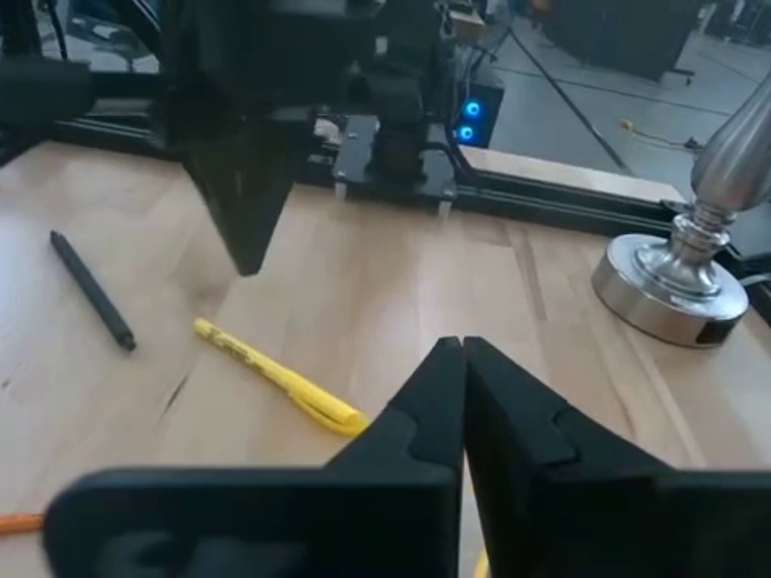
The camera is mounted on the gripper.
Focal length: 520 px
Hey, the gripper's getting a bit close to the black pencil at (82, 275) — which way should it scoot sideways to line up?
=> left
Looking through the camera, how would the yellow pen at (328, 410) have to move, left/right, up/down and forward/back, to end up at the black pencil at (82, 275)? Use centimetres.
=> left 17.7 cm / up 7.9 cm / forward 5.2 cm
